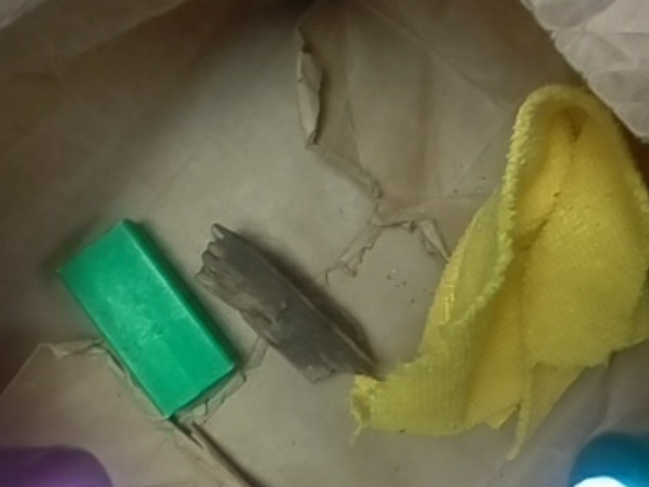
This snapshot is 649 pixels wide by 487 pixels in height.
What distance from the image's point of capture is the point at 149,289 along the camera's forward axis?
7.59 inches

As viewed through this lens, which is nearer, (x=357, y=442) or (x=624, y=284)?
(x=624, y=284)

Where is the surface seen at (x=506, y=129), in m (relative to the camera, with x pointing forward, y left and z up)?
(0.207, -0.062, 0.039)

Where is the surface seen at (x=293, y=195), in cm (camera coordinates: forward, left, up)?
(20.9, 1.1, 1.7)

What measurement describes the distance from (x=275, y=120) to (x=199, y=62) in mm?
32

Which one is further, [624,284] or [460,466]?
[460,466]

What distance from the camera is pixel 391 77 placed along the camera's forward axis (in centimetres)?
20.5

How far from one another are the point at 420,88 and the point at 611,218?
0.079 meters

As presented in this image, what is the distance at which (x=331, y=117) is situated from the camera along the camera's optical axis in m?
0.196

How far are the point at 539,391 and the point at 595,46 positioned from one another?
0.363ft

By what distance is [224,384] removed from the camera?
0.203m

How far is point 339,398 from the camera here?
0.670 ft

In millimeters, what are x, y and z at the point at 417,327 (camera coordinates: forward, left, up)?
(207, -32, -29)

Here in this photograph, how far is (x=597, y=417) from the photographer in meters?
0.195

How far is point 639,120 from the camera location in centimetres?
10.9

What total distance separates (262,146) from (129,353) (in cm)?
8.2

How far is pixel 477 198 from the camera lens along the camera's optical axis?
206 mm

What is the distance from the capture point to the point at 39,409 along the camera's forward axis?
0.658ft

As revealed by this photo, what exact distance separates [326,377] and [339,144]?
7.8 cm

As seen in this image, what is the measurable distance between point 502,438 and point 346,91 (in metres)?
0.129

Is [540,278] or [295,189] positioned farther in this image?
[295,189]
